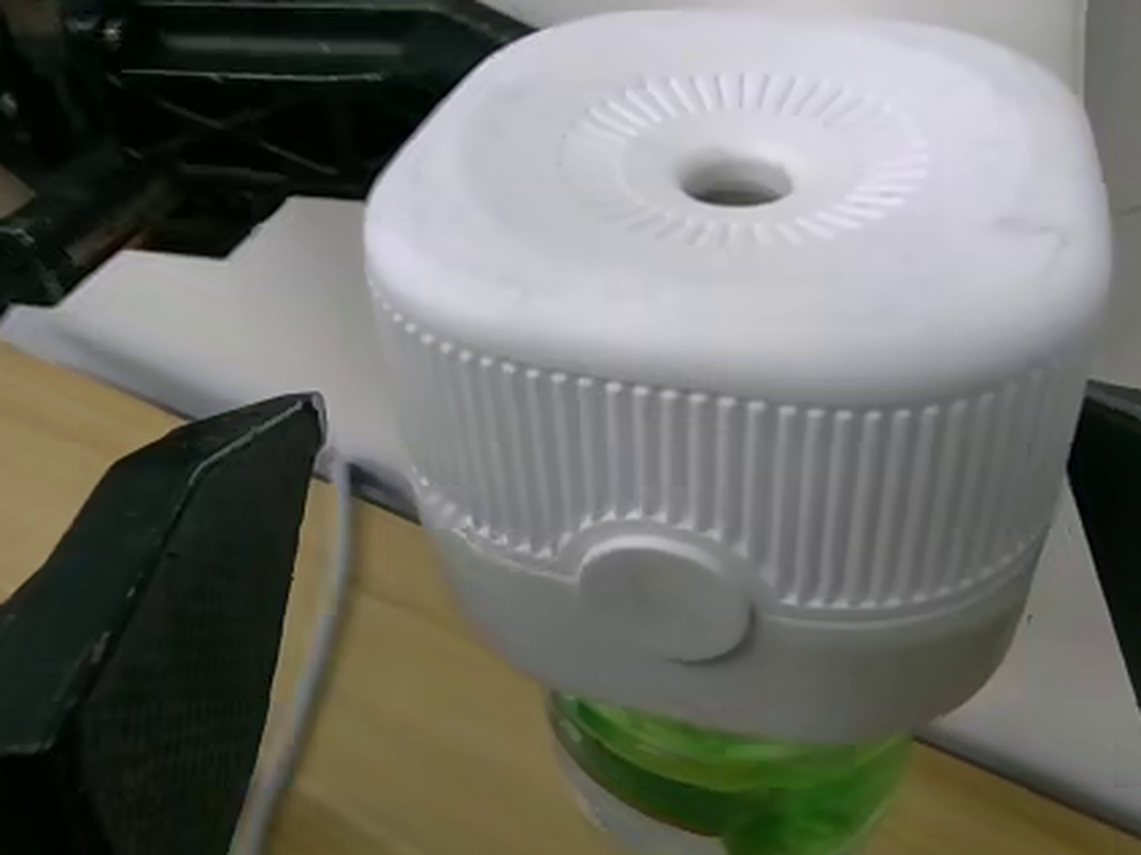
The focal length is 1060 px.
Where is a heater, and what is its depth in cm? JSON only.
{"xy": [737, 354], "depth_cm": 6.7}
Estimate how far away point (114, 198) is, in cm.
14.4
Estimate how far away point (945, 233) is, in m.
0.074
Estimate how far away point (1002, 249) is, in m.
0.072
